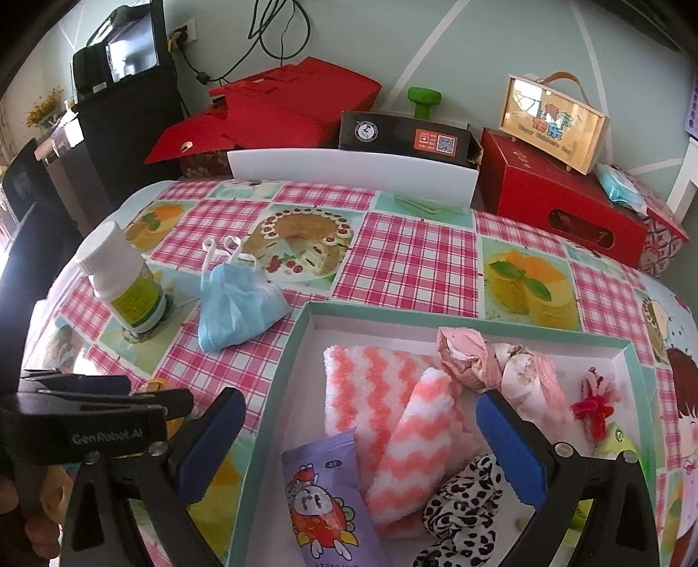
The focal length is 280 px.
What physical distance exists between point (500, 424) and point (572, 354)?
0.549ft

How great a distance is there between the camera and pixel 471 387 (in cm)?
15.0

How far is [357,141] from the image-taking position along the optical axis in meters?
0.352

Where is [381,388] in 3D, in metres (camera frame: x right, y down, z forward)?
(0.016, 0.054, 0.134)

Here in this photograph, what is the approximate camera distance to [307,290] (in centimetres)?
23.7

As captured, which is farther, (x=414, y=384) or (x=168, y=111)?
(x=168, y=111)

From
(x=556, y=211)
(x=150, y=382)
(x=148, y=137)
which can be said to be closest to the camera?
(x=150, y=382)

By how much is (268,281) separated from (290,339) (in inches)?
3.61

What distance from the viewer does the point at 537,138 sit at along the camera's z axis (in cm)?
38.0

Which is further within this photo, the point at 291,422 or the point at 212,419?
the point at 291,422

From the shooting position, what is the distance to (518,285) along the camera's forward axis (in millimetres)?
232

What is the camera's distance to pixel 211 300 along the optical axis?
0.212 meters

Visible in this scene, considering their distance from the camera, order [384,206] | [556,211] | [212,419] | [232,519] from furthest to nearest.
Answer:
[556,211]
[384,206]
[232,519]
[212,419]

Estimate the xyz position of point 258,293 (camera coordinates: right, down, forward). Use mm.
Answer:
(-72, 7, 211)

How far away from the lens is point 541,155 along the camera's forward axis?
0.394 m

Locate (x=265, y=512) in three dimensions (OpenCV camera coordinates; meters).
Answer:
(-0.051, 0.132, 0.116)

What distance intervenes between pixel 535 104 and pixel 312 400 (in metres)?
0.579

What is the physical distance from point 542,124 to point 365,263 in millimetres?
453

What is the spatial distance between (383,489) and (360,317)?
114 millimetres

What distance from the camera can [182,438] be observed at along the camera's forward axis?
0.065m

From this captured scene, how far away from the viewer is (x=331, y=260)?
26.1 centimetres

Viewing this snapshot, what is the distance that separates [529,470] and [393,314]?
0.135m

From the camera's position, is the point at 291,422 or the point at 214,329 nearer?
the point at 291,422
